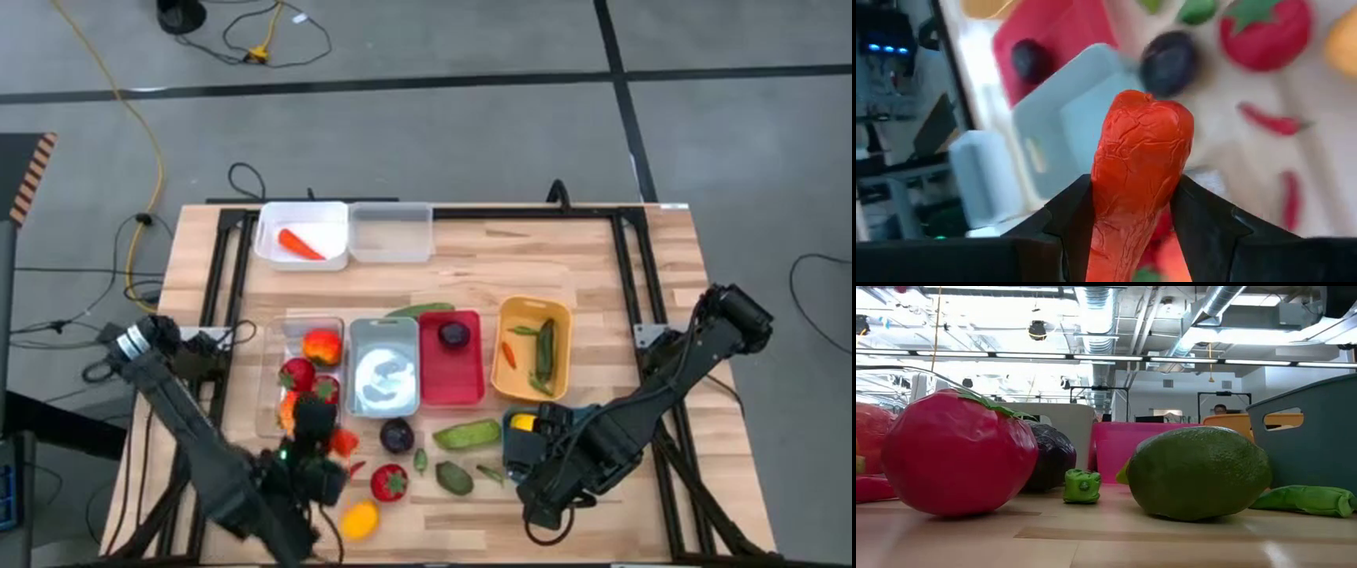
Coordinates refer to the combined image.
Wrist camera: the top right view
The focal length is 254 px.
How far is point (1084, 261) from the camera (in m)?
0.08
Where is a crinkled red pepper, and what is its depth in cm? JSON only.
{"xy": [1139, 168], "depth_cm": 8.9}
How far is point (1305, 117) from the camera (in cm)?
22.3
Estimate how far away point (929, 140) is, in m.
3.13
